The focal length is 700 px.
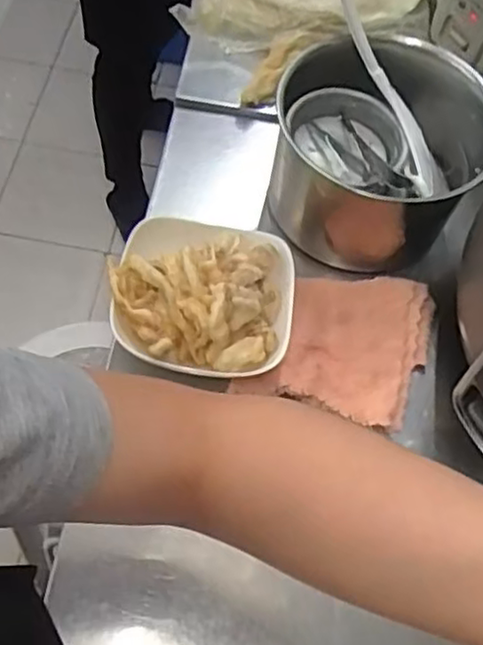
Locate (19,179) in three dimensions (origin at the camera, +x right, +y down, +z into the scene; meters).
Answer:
(-0.558, -0.360, 1.710)

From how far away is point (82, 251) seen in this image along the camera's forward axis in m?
1.620

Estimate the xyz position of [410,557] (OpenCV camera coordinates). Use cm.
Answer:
(6.6, 9.2, 27.8)

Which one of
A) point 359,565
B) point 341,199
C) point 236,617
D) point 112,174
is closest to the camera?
point 359,565

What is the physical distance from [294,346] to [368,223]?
14.3 cm

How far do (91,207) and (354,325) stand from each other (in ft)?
3.772

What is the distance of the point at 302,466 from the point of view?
292 millimetres

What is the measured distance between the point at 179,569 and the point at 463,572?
289mm

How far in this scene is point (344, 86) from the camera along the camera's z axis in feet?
2.174

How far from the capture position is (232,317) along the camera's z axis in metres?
0.565

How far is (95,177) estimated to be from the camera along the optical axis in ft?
5.446

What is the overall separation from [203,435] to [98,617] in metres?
0.268

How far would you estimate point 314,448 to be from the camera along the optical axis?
0.296 m

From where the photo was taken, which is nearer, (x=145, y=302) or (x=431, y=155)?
(x=145, y=302)

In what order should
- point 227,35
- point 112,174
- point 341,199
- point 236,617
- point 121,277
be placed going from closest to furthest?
point 236,617, point 121,277, point 341,199, point 227,35, point 112,174

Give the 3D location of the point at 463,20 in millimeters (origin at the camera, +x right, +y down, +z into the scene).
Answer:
(227, -309, 733)

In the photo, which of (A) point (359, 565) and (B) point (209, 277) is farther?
(B) point (209, 277)

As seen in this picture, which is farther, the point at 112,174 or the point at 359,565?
the point at 112,174

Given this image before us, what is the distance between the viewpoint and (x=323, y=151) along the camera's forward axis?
0.656 metres

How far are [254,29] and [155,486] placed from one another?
0.637 meters

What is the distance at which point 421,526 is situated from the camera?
11.03 inches

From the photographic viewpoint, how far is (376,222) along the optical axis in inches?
25.57

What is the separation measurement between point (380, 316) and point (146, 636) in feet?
1.107
